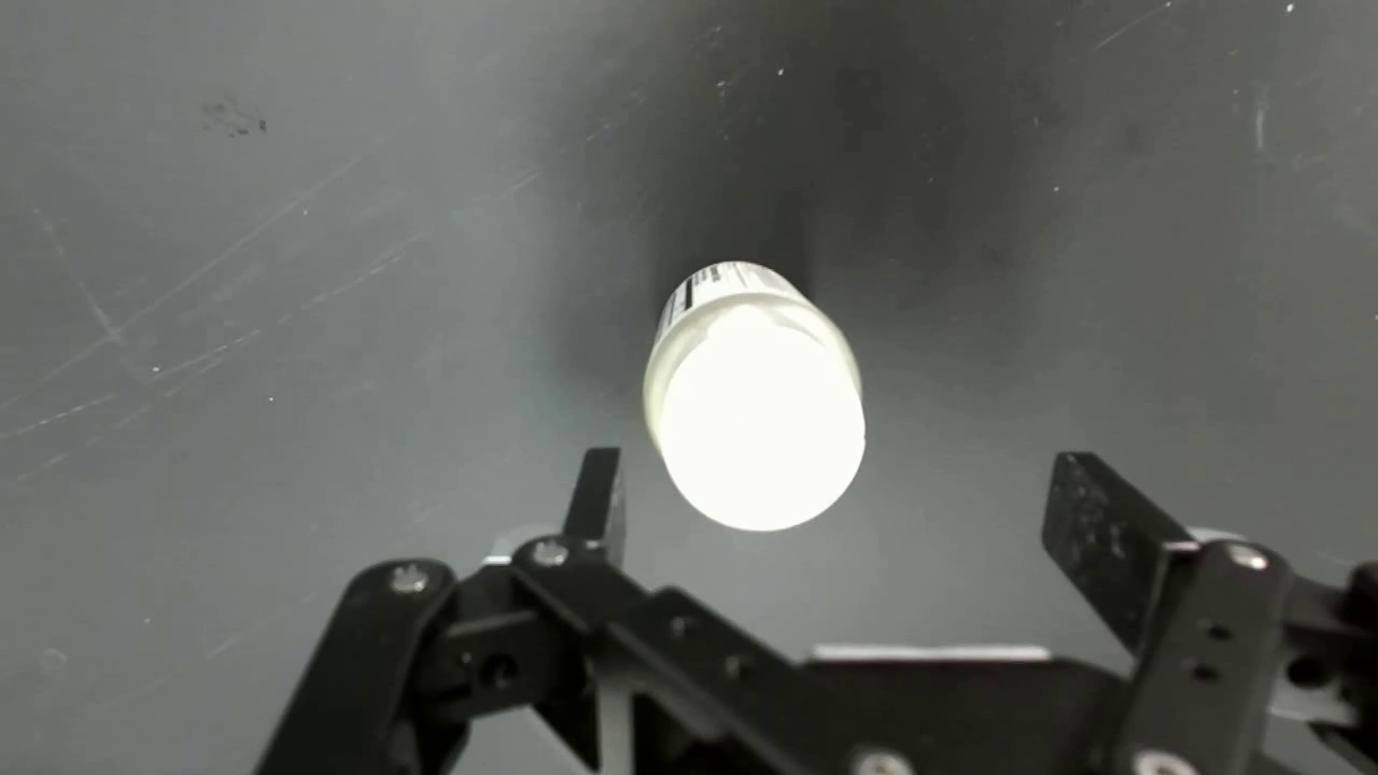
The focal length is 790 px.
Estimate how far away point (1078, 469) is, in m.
0.15
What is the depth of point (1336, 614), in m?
0.11
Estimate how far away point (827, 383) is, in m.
0.16
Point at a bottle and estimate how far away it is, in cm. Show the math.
Position in the image: (759, 425)
Edges: (644, 407), (861, 385)
Apparent size = √((861 - 644)² + (407 - 385)²) = 218 px
Physical size ≈ 4.7 cm
Distance = focal length · physical size / apparent size = 790 · 4.7 / 218 = 17.0 cm
